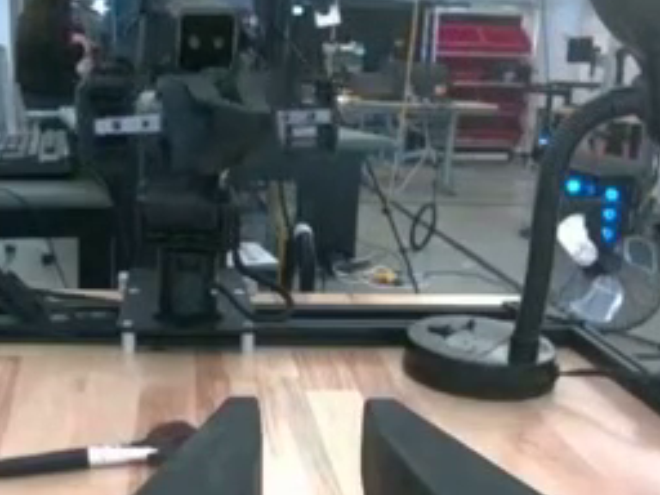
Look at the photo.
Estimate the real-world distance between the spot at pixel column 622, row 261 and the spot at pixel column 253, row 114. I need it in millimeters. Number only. 3261
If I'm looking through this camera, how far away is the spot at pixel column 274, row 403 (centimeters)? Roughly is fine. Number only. 63
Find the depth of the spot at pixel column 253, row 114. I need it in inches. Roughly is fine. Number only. 22
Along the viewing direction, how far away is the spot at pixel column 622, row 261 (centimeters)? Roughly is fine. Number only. 357
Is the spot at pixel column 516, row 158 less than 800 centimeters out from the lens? Yes.
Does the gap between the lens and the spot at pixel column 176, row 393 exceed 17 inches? Yes.
